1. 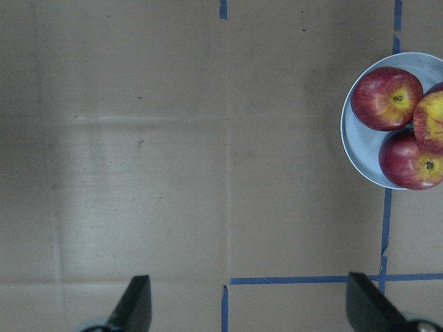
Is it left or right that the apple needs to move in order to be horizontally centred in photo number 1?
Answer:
left
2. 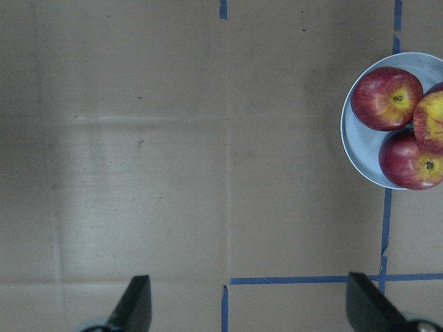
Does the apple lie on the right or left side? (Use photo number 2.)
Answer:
right
